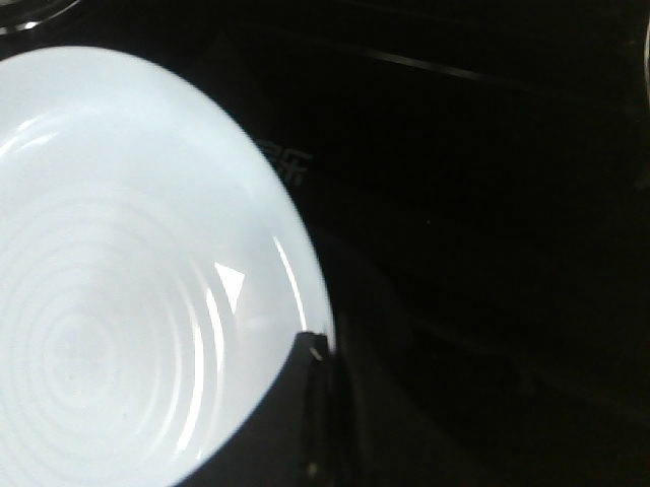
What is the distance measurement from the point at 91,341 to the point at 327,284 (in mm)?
91

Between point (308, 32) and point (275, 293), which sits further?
point (308, 32)

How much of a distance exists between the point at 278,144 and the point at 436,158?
0.069 metres

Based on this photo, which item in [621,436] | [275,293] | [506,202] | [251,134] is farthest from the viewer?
[251,134]

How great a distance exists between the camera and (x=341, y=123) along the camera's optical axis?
217mm

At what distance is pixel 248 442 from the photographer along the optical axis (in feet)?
0.234

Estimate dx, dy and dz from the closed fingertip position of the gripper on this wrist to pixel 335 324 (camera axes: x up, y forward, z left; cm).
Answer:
(1.2, -0.6, 0.0)

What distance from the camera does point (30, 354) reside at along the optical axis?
5.67 inches

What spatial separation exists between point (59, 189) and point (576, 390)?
173 mm

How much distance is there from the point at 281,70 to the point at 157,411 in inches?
6.27

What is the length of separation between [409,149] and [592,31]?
0.084 m

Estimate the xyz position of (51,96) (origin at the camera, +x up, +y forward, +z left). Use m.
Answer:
(0.037, 0.140, 0.075)

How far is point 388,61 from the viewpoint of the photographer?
8.58 inches

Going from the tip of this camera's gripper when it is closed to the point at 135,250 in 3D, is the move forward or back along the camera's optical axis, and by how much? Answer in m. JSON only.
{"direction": "forward", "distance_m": 0.022}

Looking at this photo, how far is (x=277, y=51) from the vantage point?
236 mm

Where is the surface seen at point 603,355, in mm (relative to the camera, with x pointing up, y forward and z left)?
(-41, 167, -94)

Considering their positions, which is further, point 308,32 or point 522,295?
point 308,32

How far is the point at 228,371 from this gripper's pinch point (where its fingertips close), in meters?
0.032

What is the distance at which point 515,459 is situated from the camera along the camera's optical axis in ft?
0.546

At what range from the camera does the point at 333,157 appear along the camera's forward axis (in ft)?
0.701

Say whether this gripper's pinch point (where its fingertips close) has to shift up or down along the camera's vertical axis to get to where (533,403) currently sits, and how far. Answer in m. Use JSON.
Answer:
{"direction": "down", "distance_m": 0.026}

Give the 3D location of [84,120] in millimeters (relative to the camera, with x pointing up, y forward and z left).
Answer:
(31, 141, 66)

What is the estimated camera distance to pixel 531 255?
0.599 ft

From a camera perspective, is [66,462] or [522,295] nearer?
[66,462]

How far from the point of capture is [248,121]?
0.761ft

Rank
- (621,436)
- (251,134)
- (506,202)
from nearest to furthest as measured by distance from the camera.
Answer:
(621,436), (506,202), (251,134)

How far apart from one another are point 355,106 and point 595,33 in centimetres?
9.7
